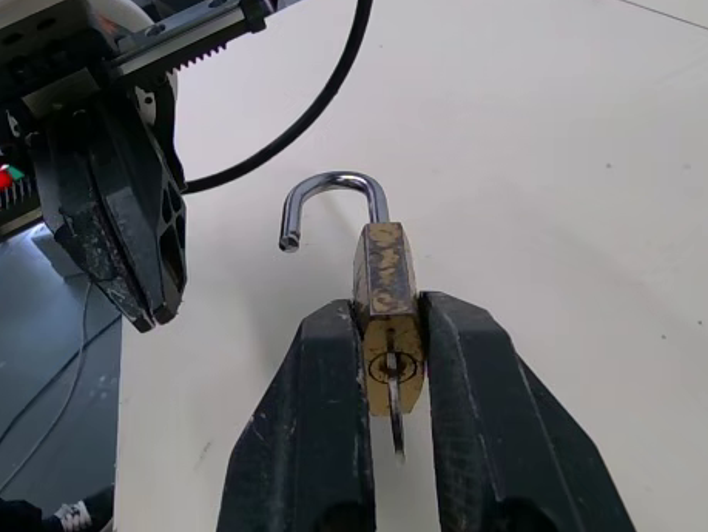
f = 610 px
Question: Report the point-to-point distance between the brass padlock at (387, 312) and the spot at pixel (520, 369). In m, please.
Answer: 0.025

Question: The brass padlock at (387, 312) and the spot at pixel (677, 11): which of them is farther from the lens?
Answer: spot at pixel (677, 11)

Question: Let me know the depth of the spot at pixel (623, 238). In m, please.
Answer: 0.246

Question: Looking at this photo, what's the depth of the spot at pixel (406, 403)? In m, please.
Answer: 0.099

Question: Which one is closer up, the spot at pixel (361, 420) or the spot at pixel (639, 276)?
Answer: spot at pixel (361, 420)

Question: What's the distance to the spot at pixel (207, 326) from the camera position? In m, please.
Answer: 0.299

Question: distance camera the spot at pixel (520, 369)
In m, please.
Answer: 0.075

